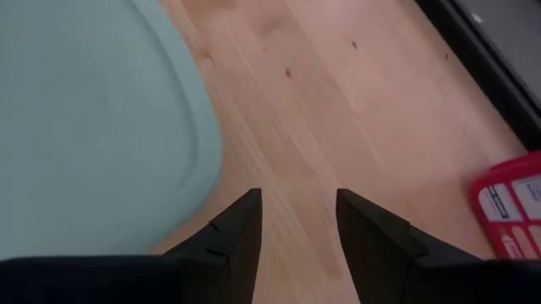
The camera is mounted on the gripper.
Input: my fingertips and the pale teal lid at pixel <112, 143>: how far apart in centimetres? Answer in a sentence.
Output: From the end effector fingertips to the pale teal lid at pixel <112, 143> it is 15.4 centimeters.
